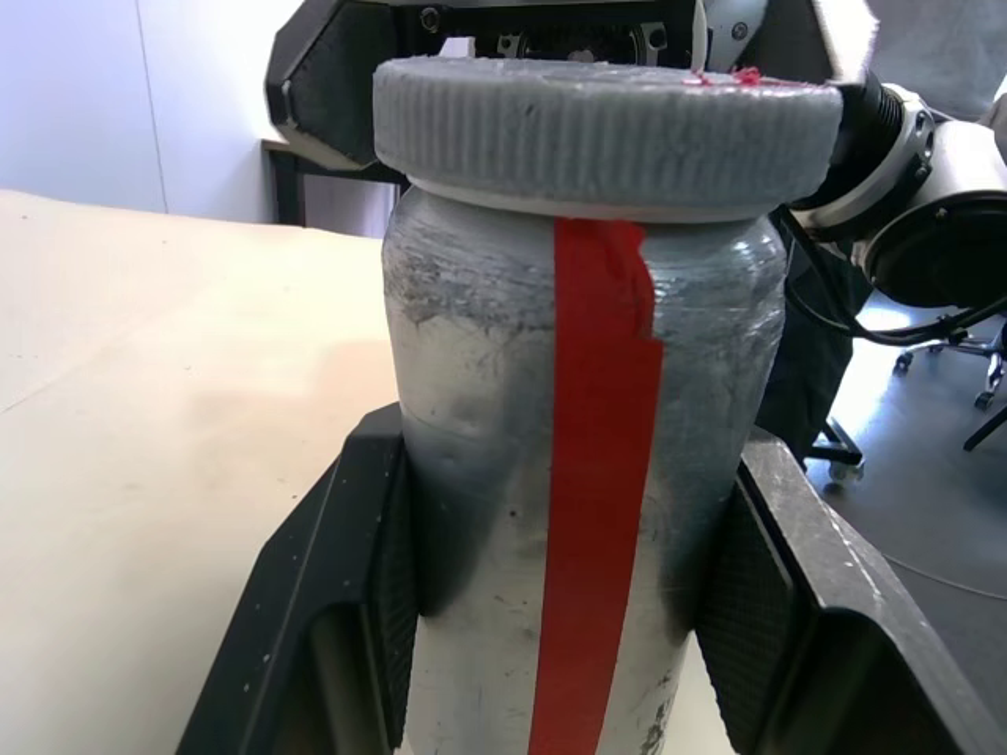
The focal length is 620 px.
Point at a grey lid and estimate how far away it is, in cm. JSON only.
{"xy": [551, 137], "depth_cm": 5.4}
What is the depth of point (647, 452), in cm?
6.1
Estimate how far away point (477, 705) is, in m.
0.082
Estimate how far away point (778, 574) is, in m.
0.061
